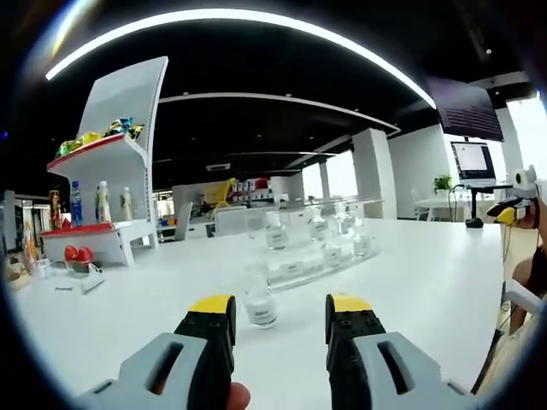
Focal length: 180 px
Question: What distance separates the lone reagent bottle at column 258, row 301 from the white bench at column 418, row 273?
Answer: 0.323 m

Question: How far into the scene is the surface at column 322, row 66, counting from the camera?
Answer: 2.041 m

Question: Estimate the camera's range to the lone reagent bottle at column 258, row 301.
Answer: 0.212 m

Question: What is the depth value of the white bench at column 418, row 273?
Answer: 0.275 m

